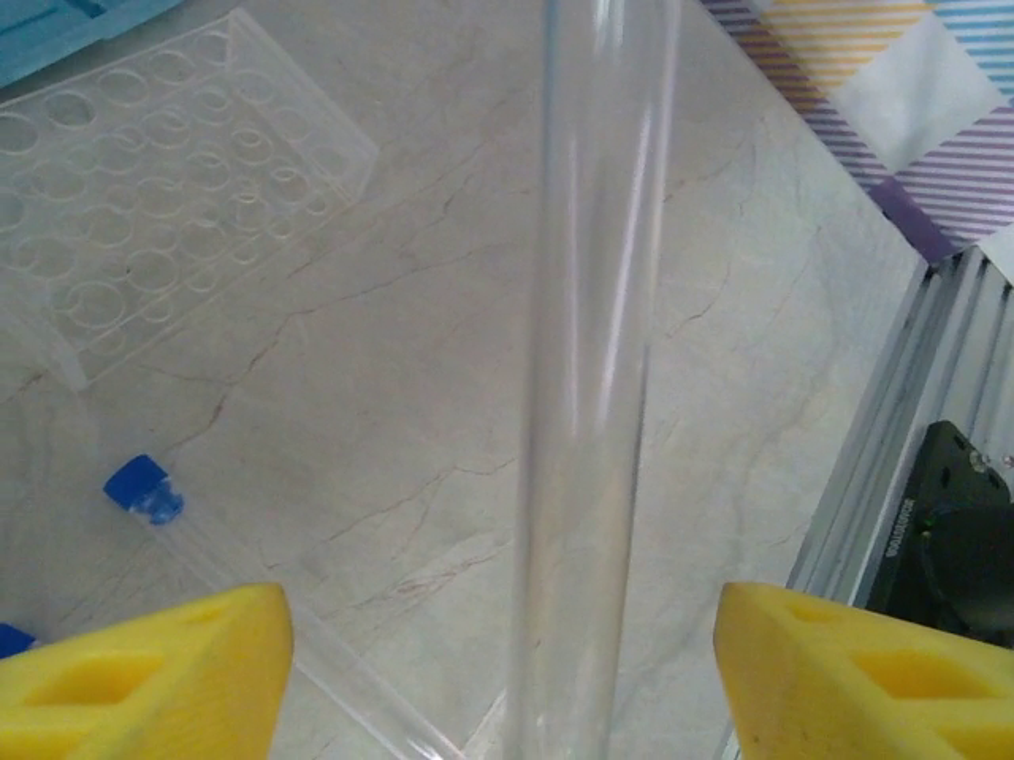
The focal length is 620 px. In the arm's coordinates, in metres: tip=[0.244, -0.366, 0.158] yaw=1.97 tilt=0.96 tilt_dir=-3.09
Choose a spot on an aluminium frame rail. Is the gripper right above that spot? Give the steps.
Aluminium frame rail: pixel (888, 475)
Spot straight below the gripper: (319, 644)
Gap right in the image ≈ 0.320 m
Gap up in the image ≈ 0.093 m
Image right, in the arm's axes = (cos(yaw), sin(yaw)) = (cos(1.97), sin(1.97)) = (-0.389, 0.921)
Image up, in the arm's axes = (-sin(yaw), cos(yaw)) = (-0.921, -0.389)
Move = gap right * image right + gap up * image up = 0.320 * (-0.389, 0.921) + 0.093 * (-0.921, -0.389) = (-0.210, 0.259) m
Goal = tip + move = (0.244, -0.366) + (-0.210, 0.259) = (0.034, -0.107) m
Length of the move = sqrt((-0.210)^2 + 0.259^2) = 0.333 m
Lined up (within 0.02 m)? 0.333 >= 0.02, so no
